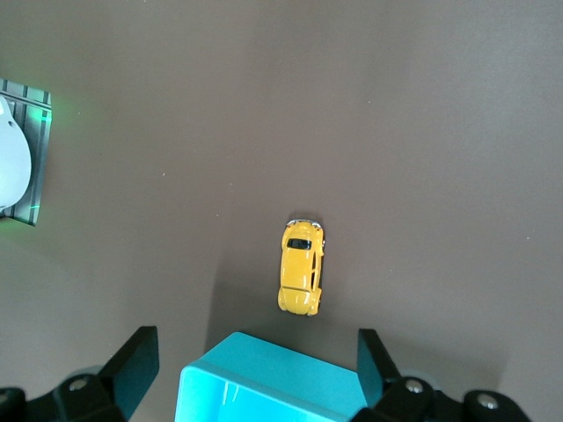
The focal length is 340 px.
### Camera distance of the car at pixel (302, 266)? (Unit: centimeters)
36.1

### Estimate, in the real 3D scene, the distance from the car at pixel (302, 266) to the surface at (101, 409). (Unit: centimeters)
27.9

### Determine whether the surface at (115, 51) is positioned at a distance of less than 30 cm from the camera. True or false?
False

